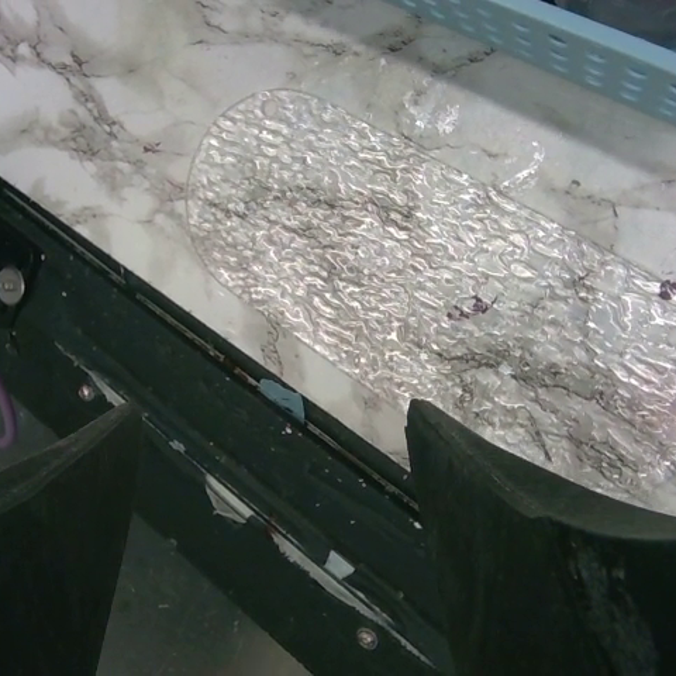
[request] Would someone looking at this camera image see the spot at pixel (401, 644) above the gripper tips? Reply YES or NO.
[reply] NO
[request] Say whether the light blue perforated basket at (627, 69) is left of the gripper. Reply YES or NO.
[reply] NO
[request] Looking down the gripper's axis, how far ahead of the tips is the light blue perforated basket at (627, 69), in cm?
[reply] 12.4 cm
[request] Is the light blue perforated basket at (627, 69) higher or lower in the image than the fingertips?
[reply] higher
